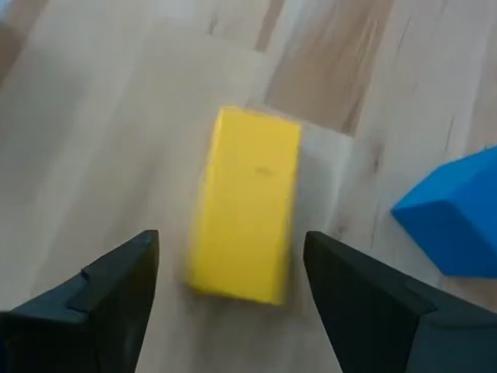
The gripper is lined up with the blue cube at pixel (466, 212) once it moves 0.064 m right and 0.016 m up.
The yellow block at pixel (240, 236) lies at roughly 0.104 m from the camera.
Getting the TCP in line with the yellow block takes 0.000 m right and 0.006 m up.
